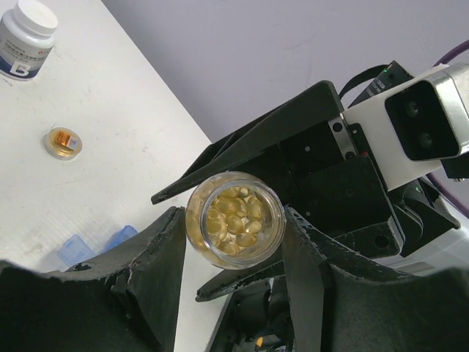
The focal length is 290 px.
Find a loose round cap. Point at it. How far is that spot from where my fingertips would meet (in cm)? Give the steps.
Where the fingertips would meet: pixel (235, 213), depth ≈ 14.9 cm
Loose round cap: pixel (62, 141), depth ≈ 34.5 cm
Forward = object depth − fingertip depth = 34.5 − 14.9 = 19.6 cm
Right of the fingertips ≈ -20.9 cm
Down from the fingertips ≈ -6.3 cm
Distance = √(forward² + right² + down²) = √(19.6² + (-20.9)² + (-6.3)²) = 29.3 cm
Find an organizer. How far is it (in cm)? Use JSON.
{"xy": [75, 251], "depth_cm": 28.3}
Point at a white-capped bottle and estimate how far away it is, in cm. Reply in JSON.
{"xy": [25, 37], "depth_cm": 31.2}
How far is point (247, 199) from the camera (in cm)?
12.3
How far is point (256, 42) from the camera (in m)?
0.556
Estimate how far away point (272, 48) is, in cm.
55.2
